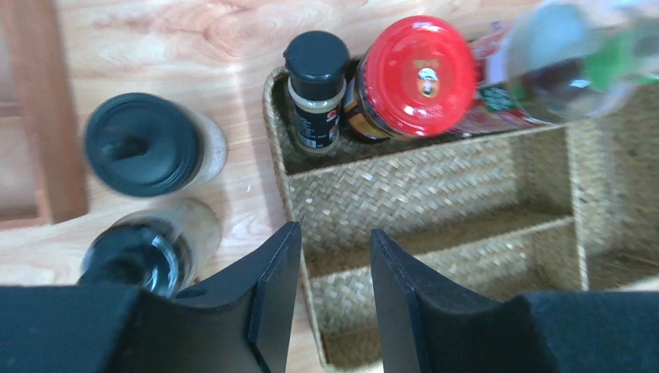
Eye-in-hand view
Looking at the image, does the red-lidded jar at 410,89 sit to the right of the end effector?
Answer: Yes
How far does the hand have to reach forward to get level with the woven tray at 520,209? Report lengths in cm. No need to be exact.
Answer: 13 centimetres
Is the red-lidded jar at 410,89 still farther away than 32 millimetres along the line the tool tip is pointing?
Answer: Yes
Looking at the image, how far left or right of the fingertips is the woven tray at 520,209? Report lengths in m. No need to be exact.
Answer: 0.19 metres to the right
